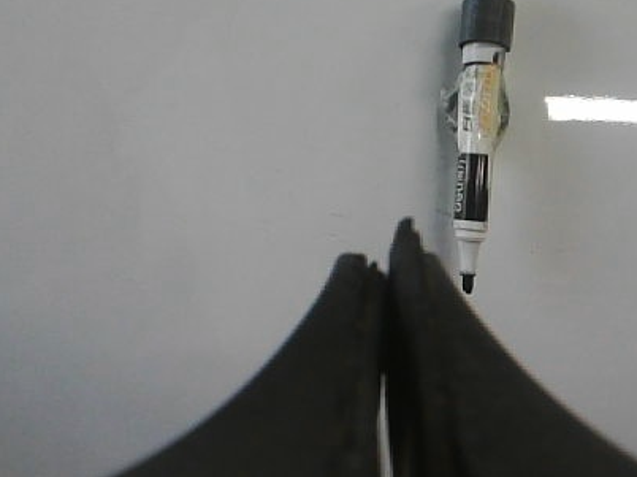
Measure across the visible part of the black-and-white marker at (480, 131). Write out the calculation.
Actual span ≈ 2.0 cm
Edges: (457, 130), (502, 132)
Span in the image = sqrt((502 - 457)^2 + (132 - 130)^2) = 45 px
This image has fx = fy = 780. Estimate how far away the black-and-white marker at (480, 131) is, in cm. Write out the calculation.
Depth = focal length * actual span / span in the image = 780 * 2.0 / 45 = 34.7 cm
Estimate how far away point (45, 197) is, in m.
0.350
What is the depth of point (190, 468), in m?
0.062
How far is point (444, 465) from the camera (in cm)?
7.2
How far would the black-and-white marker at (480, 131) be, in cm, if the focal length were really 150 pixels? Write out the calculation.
Depth = focal length * actual span / span in the image = 150 * 2.0 / 45 = 6.7 cm
